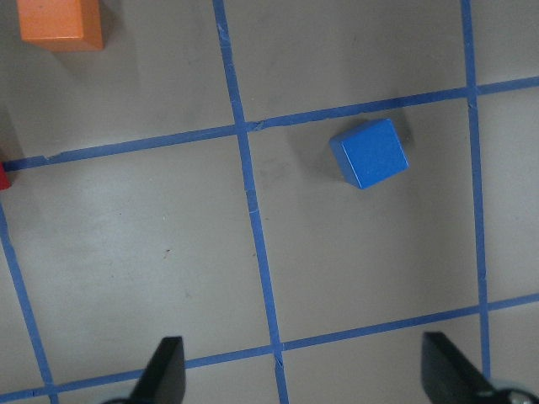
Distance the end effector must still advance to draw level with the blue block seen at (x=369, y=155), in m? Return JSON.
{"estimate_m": 0.198}
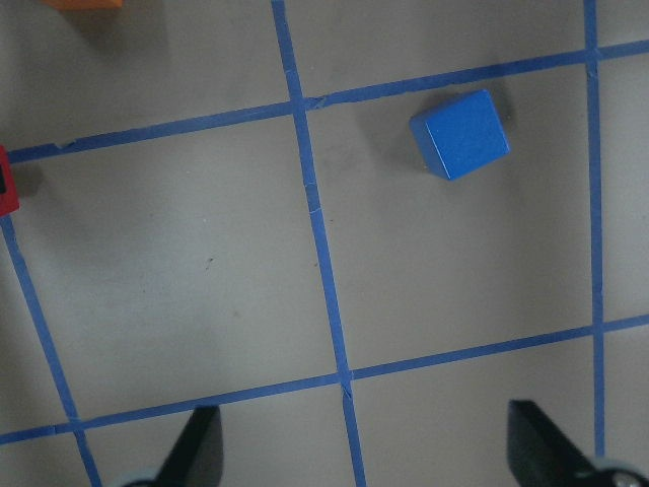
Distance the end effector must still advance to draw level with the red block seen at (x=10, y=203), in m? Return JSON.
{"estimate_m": 0.210}
